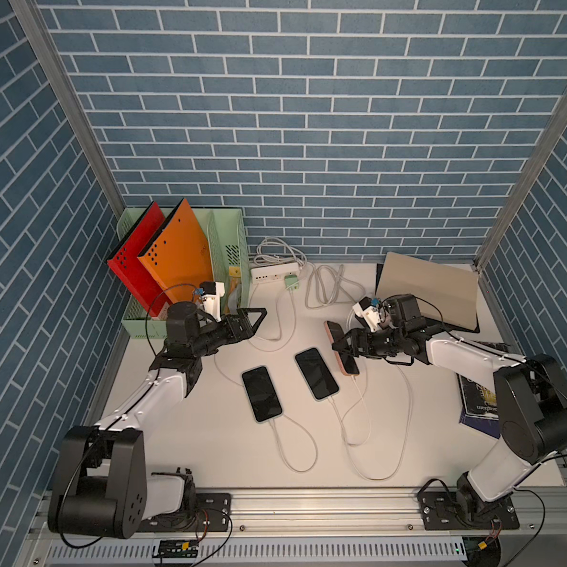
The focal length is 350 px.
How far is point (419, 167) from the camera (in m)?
0.992
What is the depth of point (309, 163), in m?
0.986
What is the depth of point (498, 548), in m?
0.722
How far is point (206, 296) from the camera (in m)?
0.766
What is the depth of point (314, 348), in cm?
100.8
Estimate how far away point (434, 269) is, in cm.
123.2
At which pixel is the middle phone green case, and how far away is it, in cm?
(309, 361), 99.8 cm
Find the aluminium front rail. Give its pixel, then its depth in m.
(540, 510), 0.678 m
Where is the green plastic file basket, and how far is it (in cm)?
(224, 231), 104.0 cm
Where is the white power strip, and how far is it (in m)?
(272, 276), 1.148 m
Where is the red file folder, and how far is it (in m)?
(125, 259), 0.844 m
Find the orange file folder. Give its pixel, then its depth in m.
(177, 262), 0.989 m
